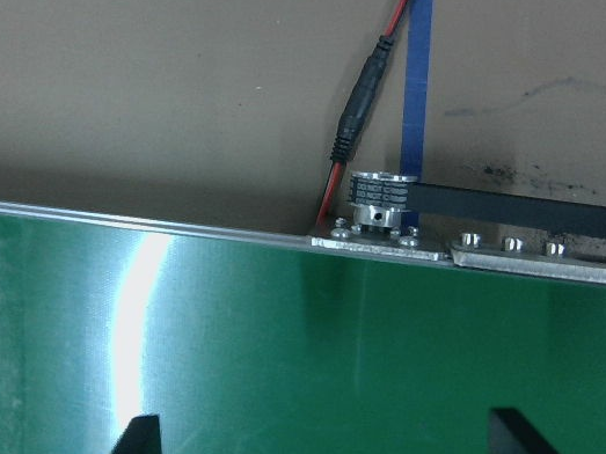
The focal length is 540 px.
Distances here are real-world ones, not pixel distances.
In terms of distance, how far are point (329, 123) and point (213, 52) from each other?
2.59 inches

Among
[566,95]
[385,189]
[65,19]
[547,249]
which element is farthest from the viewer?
[65,19]

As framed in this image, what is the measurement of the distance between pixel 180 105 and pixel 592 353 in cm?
20.4

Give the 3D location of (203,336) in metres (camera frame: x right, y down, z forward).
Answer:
(-0.039, 0.042, 0.207)

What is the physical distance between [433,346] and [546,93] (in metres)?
0.13

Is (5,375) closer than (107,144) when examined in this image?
Yes

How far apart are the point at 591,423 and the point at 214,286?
0.14 meters

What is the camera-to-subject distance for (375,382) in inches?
7.87

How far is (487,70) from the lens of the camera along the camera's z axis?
9.51 inches

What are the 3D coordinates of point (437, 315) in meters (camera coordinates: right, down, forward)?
(0.048, 0.031, 0.192)

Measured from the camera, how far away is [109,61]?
0.26 meters

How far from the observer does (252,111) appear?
0.844ft

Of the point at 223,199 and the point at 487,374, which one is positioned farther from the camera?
the point at 223,199

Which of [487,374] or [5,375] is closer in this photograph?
[487,374]

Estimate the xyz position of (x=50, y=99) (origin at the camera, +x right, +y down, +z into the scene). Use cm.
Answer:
(-12.9, -6.6, 26.9)

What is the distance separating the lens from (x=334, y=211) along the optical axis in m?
0.26

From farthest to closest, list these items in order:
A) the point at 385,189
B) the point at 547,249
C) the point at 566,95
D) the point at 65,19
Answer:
the point at 65,19
the point at 566,95
the point at 385,189
the point at 547,249

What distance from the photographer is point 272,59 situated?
0.25 metres

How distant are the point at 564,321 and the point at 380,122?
116 millimetres

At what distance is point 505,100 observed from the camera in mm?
242

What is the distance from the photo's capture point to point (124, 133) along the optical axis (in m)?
0.27

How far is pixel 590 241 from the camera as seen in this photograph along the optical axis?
19.3 centimetres
